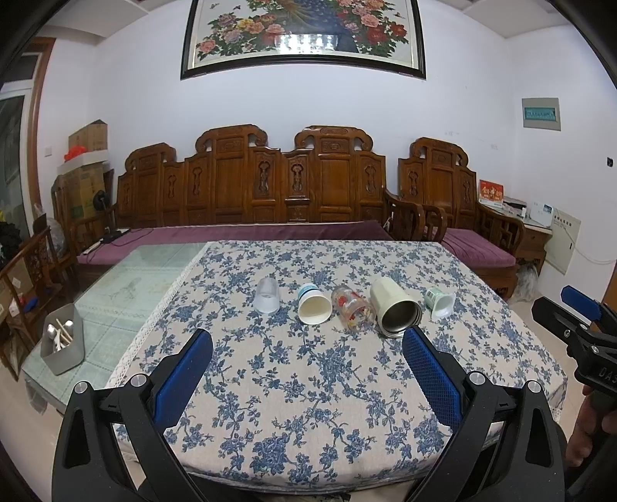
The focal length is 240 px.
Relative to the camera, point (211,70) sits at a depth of 120 centimetres.
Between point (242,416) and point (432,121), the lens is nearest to point (242,416).
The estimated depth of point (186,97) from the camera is 129 centimetres.
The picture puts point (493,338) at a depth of 41 centimetres.
